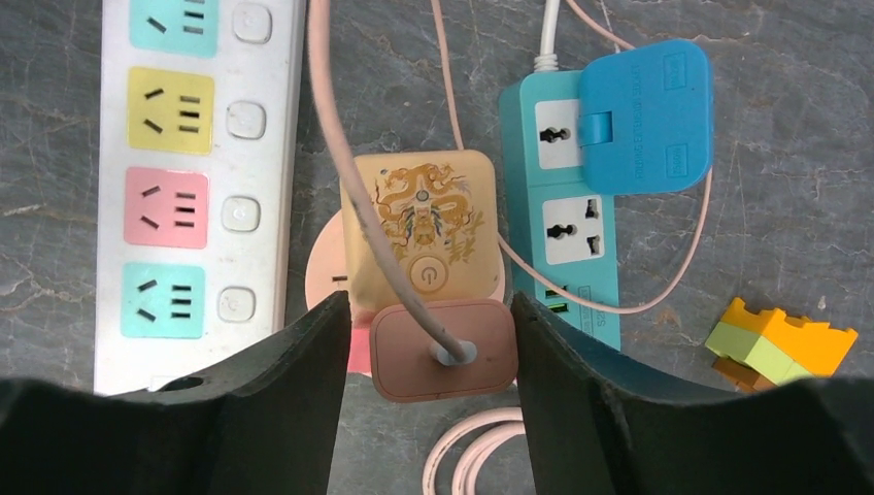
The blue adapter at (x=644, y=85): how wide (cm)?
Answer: 5.7
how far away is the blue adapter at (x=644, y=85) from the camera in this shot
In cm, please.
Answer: 19.6
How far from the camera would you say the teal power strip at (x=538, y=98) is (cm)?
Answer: 22.0
